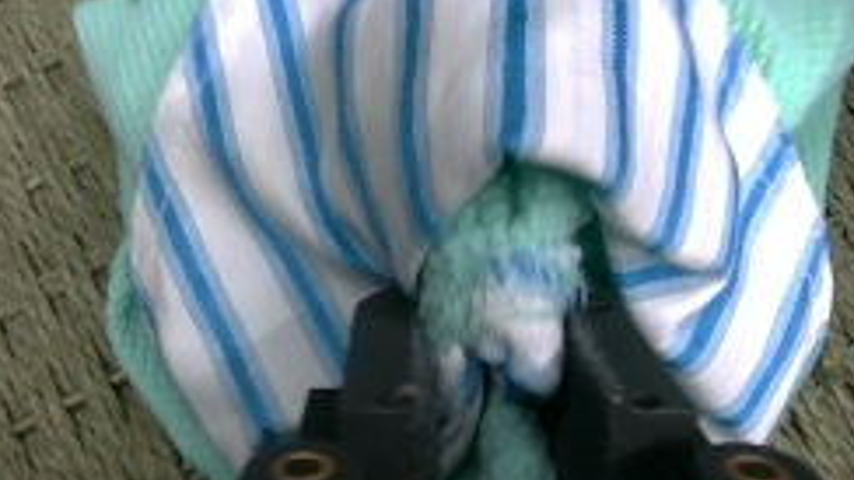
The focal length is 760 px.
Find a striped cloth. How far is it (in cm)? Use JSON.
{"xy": [460, 29], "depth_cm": 7.9}
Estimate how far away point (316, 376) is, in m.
0.10
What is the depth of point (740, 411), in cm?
9.8
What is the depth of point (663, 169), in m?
0.08
